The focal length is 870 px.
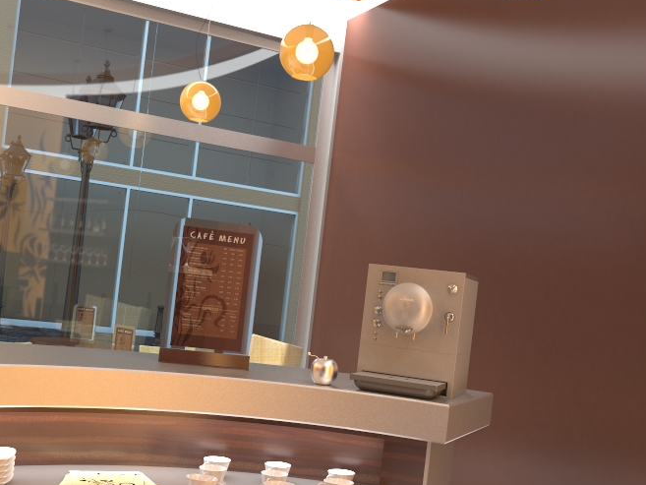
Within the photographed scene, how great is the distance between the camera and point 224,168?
7482 millimetres

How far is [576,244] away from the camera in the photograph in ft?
15.0

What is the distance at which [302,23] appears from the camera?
7.72 meters

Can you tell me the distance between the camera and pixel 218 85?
7.46 metres

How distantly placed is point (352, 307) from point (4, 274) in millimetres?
2746

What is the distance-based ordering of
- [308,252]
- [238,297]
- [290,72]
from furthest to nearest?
[308,252] → [290,72] → [238,297]

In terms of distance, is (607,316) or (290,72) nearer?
(607,316)

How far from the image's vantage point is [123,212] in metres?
7.09

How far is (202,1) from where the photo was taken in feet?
24.0

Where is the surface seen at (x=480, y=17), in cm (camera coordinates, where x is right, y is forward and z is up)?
(106, 598, 151)

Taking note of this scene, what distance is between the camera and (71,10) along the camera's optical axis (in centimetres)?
692

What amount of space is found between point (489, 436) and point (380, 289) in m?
3.07

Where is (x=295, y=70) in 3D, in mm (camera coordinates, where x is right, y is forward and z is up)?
(-148, 4718, 917)

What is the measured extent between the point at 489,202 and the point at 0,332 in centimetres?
382

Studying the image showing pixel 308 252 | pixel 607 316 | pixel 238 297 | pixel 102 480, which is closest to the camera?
pixel 102 480

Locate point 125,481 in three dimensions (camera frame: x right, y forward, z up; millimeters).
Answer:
(-482, 2091, -582)

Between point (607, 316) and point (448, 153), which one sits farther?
point (448, 153)

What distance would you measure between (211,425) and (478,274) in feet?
11.2

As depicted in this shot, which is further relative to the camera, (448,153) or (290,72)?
(448,153)

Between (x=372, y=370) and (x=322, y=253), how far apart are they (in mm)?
5384

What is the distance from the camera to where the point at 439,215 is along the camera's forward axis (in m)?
6.13

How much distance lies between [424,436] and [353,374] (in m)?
0.25

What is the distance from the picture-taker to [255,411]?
224cm
